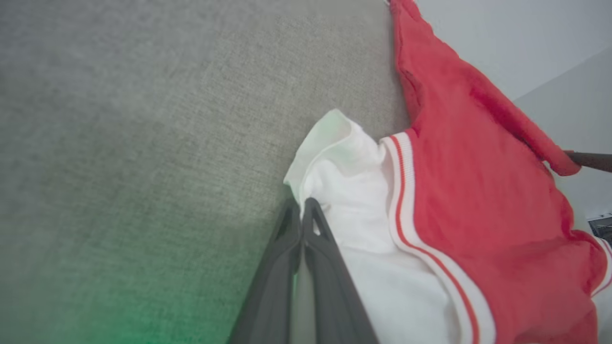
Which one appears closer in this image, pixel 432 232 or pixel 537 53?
pixel 432 232

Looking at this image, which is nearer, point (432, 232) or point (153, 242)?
point (153, 242)

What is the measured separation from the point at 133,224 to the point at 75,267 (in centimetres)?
2.0

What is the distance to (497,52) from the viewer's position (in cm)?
52.6

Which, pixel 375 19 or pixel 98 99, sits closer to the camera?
pixel 98 99

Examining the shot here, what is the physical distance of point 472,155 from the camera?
19.7 cm

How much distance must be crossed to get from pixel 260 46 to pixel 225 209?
0.306ft

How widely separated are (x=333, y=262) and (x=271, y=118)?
0.248 ft

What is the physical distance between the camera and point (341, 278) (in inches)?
2.44

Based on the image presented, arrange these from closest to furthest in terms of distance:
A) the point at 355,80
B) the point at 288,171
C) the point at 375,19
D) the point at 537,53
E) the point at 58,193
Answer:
the point at 58,193 → the point at 288,171 → the point at 355,80 → the point at 375,19 → the point at 537,53

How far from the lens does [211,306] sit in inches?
3.23

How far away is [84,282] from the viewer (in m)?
0.069

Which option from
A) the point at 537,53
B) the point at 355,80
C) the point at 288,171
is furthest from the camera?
the point at 537,53

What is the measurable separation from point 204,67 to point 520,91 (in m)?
0.808

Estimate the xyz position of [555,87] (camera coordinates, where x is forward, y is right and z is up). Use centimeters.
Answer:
(57.9, 65.2, 19.8)

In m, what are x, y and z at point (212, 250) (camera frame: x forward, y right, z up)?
(0.087, -0.035, -0.032)

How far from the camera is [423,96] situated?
17.4cm

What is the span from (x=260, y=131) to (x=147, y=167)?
4.8 cm

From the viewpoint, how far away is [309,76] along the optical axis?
141 millimetres

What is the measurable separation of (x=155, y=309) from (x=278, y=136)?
82 mm

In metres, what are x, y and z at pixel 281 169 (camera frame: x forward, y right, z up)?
(0.110, -0.011, -0.003)

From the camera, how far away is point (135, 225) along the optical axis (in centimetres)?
8.0

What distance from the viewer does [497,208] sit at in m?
0.193
